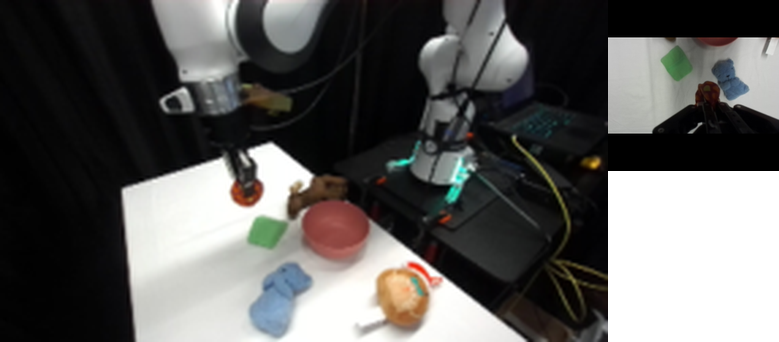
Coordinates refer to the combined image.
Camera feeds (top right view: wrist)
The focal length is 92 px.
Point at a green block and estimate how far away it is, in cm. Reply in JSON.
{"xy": [677, 63], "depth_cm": 29.6}
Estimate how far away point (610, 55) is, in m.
0.312
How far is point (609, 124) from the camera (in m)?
0.374
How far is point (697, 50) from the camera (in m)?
0.329
